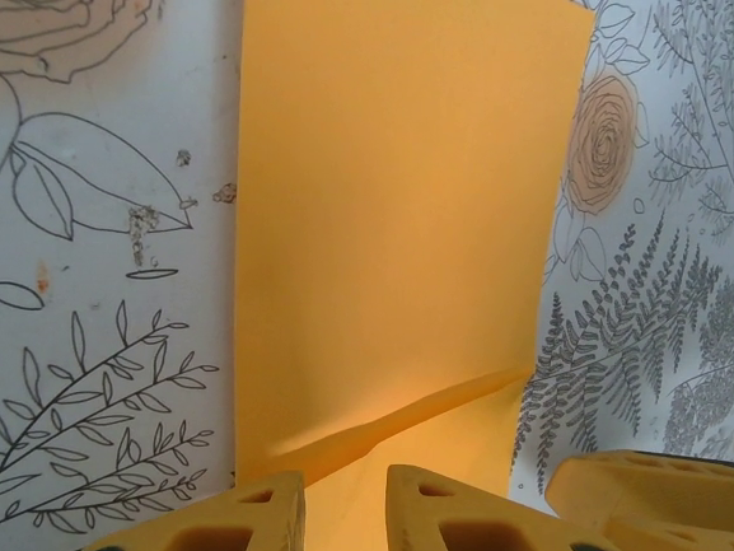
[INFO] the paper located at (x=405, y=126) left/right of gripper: right
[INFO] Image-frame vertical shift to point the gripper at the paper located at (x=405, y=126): up
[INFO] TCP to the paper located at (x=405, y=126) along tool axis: 37 mm
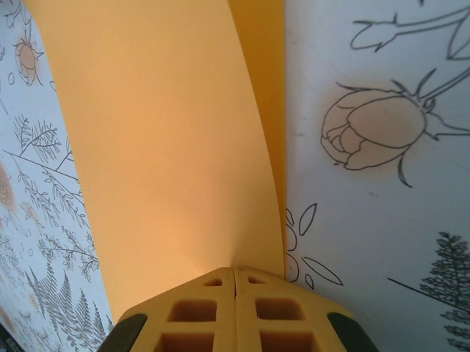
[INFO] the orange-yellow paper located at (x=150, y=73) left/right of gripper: left
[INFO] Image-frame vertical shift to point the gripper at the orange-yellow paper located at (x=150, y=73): up
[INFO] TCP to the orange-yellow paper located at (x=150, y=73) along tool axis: 18 mm
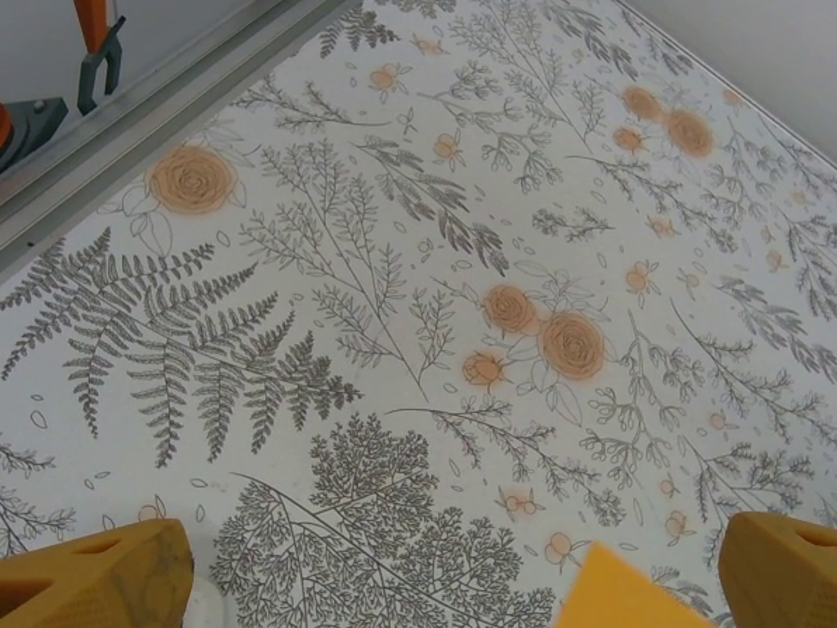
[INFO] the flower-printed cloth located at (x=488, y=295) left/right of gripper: right
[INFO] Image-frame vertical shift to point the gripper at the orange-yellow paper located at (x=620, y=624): down
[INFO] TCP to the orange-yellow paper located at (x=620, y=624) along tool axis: 109 mm
